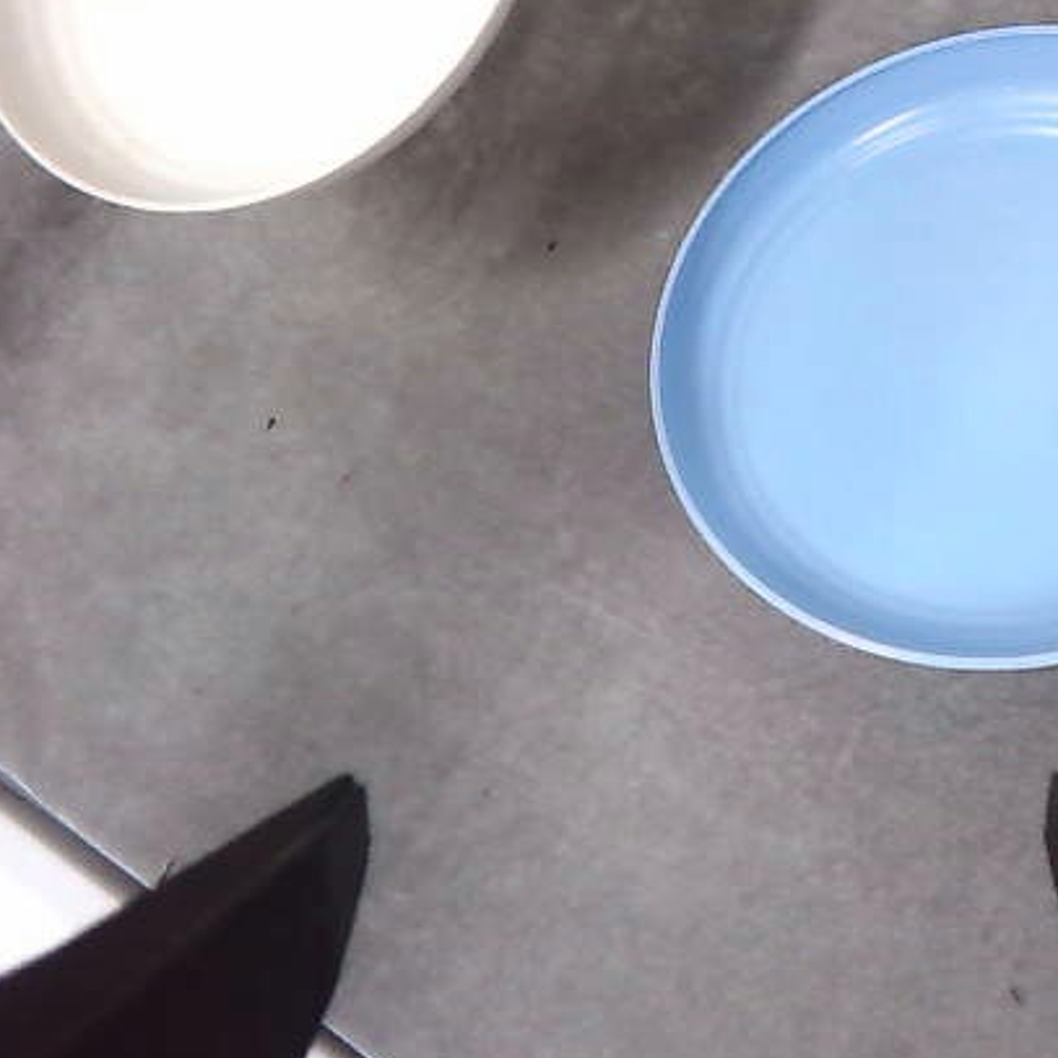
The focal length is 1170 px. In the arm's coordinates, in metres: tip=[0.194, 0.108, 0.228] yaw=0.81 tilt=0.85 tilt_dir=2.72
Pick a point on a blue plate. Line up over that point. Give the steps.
Blue plate: at (1020, 347)
Where the gripper would land: (980, 954)
Error right in the image ≈ 0.027 m
Error up in the image ≈ 0.168 m
Image right, in the arm's axes = (cos(yaw), sin(yaw)) = (cos(0.81), sin(0.81)) = (0.689, 0.724)
Image up, in the arm's axes = (-sin(yaw), cos(yaw)) = (-0.724, 0.689)
Move = error right * image right + error up * image up = 0.027 * (0.689, 0.724) + 0.168 * (-0.724, 0.689) = (-0.103, 0.135) m
New position = tip + move = (0.194, 0.108) + (-0.103, 0.135) = (0.091, 0.243) m
Length of the move = sqrt((-0.103)^2 + 0.135^2) = 0.170 m
Lined up before the move (within 0.02 m)? 0.170 >= 0.02, so no
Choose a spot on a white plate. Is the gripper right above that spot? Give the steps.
White plate: at (245, 40)
Where the gripper would land: (980, 954)
Error right in the image ≈ -0.198 m
Error up in the image ≈ 0.273 m
Image right, in the arm's axes = (cos(yaw), sin(yaw)) = (cos(0.81), sin(0.81)) = (0.689, 0.724)
Image up, in the arm's axes = (-sin(yaw), cos(yaw)) = (-0.724, 0.689)
Move = error right * image right + error up * image up = -0.198 * (0.689, 0.724) + 0.273 * (-0.724, 0.689) = (-0.334, 0.045) m
New position = tip + move = (0.194, 0.108) + (-0.334, 0.045) = (-0.140, 0.153) m
Length of the move = sqrt((-0.334)^2 + 0.045^2) = 0.337 m
Lined up (within 0.02 m)? 0.337 >= 0.02, so no
